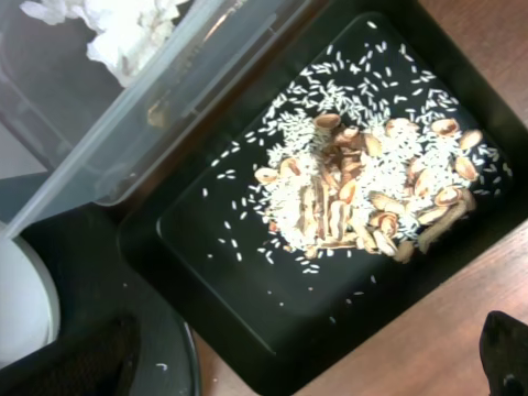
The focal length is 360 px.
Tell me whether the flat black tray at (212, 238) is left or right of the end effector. left
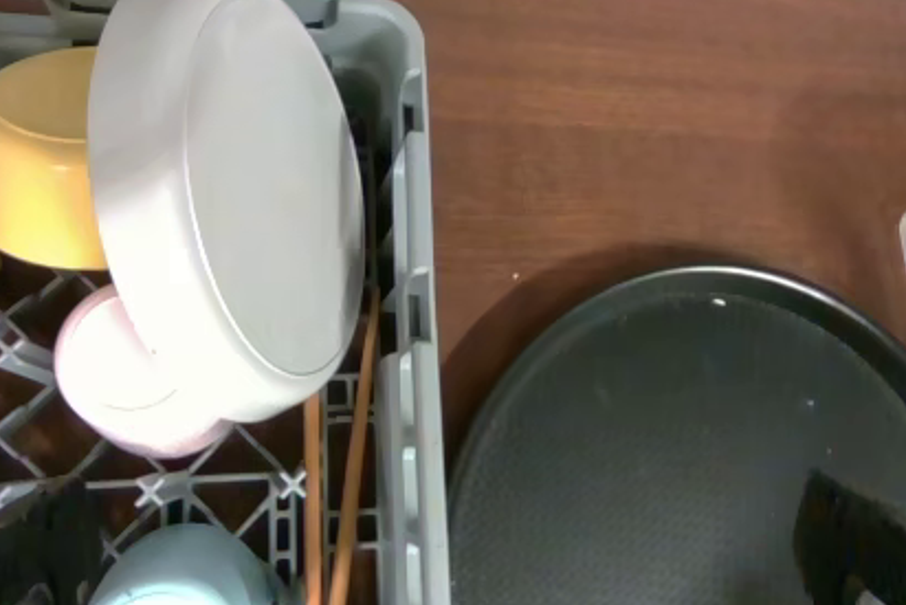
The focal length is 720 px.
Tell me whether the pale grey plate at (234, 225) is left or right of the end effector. left
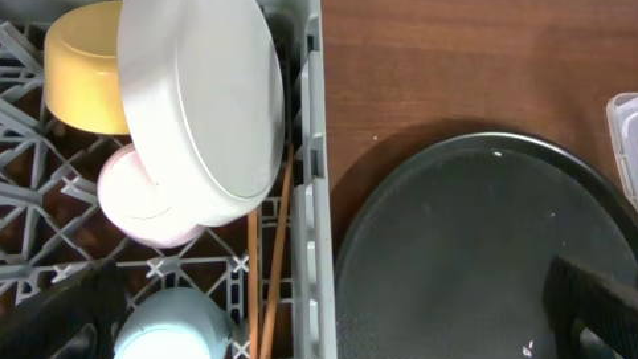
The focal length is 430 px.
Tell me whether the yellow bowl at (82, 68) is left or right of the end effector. left
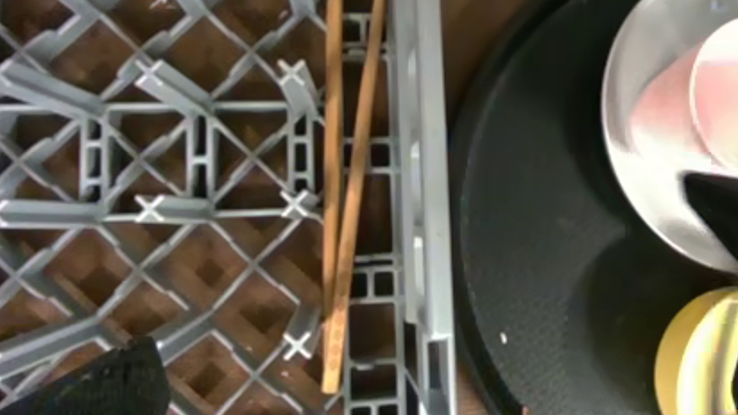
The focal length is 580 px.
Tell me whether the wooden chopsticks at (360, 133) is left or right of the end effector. left
